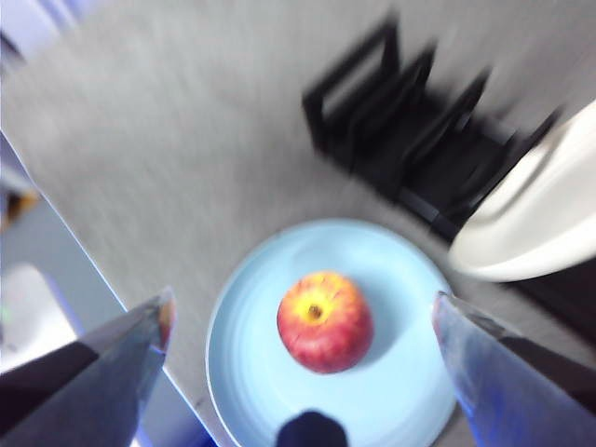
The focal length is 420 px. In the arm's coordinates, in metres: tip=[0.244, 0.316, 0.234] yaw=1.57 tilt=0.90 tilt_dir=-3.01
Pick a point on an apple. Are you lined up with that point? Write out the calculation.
Apple: pixel (324, 321)
Spot straight below the gripper: (347, 397)
Error right in the image ≈ -0.010 m
Error up in the image ≈ 0.040 m
Image right, in the arm's axes = (cos(yaw), sin(yaw)) = (cos(1.57), sin(1.57)) = (0.001, 1.000)
Image up, in the arm's axes = (-sin(yaw), cos(yaw)) = (-1.000, 0.001)
Move = error right × image right + error up × image up = -0.010 × (0.001, 1.000) + 0.040 × (-1.000, 0.001) = (-0.040, -0.010) m
Target = tip + move = (0.244, 0.316) + (-0.040, -0.010) = (0.204, 0.306) m
Length of the move = √((-0.040)² + (-0.010)²) = 0.041 m
Lined up (within 0.02 m)? 0.041 ≥ 0.02, so no
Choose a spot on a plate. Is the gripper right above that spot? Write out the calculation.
Plate: pixel (401, 391)
Spot straight below the gripper: (347, 397)
Error right in the image ≈ 0.041 m
Error up in the image ≈ 0.004 m
Image right, in the arm's axes = (cos(yaw), sin(yaw)) = (cos(1.57), sin(1.57)) = (0.001, 1.000)
Image up, in the arm's axes = (-sin(yaw), cos(yaw)) = (-1.000, 0.001)
Move = error right × image right + error up × image up = 0.041 × (0.001, 1.000) + 0.004 × (-1.000, 0.001) = (-0.004, 0.041) m
Target = tip + move = (0.244, 0.316) + (-0.004, 0.041) = (0.240, 0.357) m
Length of the move = √((-0.004)² + 0.041²) = 0.041 m
Lined up (within 0.02 m)? 0.041 ≥ 0.02, so no
